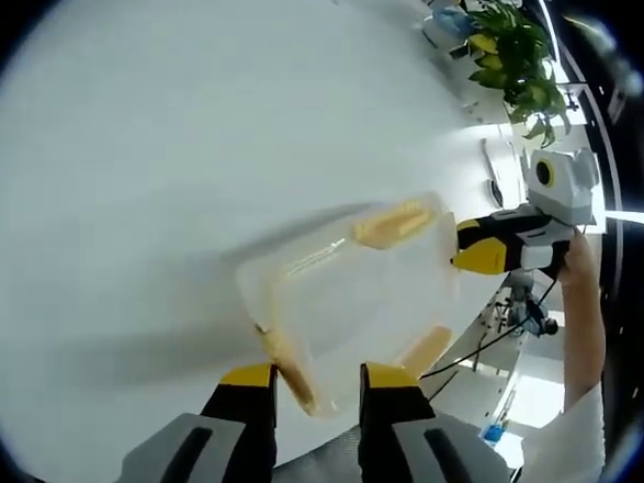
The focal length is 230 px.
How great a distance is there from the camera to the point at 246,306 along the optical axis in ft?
0.508

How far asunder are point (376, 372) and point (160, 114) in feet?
0.695

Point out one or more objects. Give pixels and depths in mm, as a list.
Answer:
- yellow latch (287, 363): 101 mm
- container (352, 298): 205 mm
- table (171, 149): 125 mm

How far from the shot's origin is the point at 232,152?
15.0cm

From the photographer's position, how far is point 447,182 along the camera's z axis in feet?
1.071

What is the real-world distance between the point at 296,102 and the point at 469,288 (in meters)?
0.425

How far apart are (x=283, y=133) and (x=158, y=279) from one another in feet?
0.470

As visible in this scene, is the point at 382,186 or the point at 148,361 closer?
the point at 148,361

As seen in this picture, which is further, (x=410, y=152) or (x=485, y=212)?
(x=485, y=212)

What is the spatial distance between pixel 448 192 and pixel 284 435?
1.286ft

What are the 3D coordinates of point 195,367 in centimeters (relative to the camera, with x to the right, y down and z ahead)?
(-9.1, 8.8, 13.0)

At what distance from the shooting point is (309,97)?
0.186 meters

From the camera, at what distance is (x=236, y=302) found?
151mm

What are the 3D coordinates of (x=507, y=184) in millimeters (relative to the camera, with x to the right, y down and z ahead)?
(708, -230, 661)

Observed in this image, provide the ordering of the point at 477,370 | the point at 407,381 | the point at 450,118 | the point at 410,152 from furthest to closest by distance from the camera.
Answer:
the point at 477,370, the point at 450,118, the point at 410,152, the point at 407,381

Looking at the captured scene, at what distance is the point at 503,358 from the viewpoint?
210.8 cm

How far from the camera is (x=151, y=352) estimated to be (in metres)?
0.113

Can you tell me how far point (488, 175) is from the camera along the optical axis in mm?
493
